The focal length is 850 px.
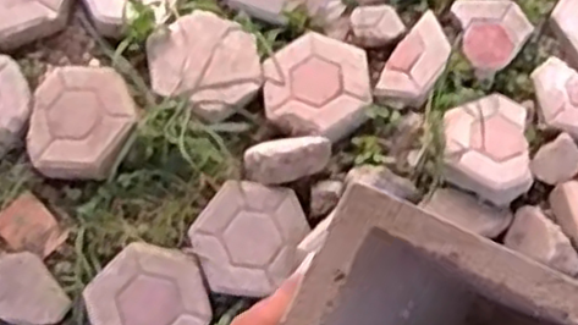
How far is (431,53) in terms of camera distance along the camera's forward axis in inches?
61.78

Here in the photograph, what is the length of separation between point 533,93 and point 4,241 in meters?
1.003

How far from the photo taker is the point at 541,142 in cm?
155.9

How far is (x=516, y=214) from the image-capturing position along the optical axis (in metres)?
1.485

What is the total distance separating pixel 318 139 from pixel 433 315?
104.7 centimetres

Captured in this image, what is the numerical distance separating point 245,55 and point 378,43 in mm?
256

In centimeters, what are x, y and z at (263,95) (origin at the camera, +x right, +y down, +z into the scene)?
(-4.4, -12.4, 160.2)

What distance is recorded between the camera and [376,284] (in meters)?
0.485

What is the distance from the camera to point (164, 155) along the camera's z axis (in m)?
1.549

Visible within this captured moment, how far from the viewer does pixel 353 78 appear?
1610mm

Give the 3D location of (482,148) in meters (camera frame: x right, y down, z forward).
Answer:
(0.352, -0.026, 1.513)

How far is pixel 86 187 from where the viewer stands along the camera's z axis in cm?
155.4

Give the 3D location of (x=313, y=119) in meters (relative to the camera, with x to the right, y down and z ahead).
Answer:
(0.048, -0.080, 1.586)

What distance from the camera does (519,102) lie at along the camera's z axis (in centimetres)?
159.4

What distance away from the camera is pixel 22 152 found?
1567mm
